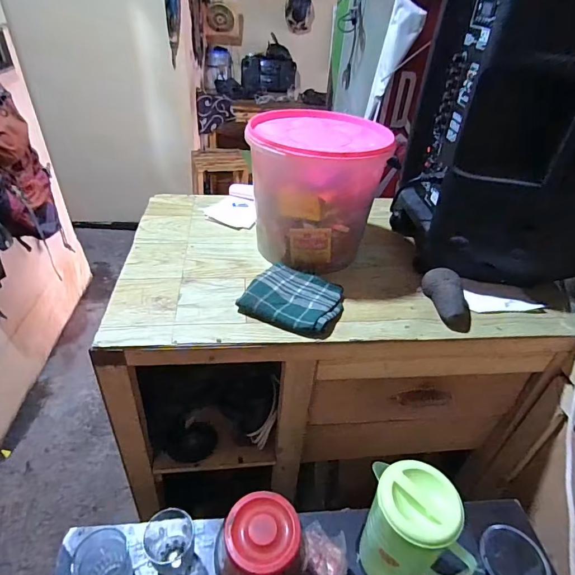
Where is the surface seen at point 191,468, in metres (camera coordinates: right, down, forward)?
(-0.189, 0.355, 0.779)

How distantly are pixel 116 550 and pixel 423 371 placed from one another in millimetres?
551

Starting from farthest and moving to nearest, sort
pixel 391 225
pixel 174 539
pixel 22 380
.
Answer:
pixel 22 380
pixel 391 225
pixel 174 539

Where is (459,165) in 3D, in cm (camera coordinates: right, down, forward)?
(27.9, -19.9, 64.5)

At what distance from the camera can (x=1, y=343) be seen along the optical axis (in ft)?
5.115

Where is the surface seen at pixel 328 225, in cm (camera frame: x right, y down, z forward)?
(7.1, -10.9, 69.3)

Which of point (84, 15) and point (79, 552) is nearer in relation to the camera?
point (79, 552)

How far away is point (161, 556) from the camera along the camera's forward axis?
61.7 cm

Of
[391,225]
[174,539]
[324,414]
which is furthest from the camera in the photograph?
[391,225]

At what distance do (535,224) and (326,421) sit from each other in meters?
0.493

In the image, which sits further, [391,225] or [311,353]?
[391,225]

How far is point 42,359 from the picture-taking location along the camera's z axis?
1.800 metres

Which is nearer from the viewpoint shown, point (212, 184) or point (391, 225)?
point (391, 225)

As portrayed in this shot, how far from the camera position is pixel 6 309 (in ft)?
5.094

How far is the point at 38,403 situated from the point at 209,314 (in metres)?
1.472

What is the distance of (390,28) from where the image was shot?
991 millimetres

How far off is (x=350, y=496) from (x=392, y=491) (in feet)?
1.261

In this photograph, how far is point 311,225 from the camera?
695 millimetres

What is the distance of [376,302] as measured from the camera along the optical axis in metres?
0.697

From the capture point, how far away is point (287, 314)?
0.622 m

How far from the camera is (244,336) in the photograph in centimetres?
60.2

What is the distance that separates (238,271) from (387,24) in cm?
77.8

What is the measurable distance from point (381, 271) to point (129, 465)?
606mm
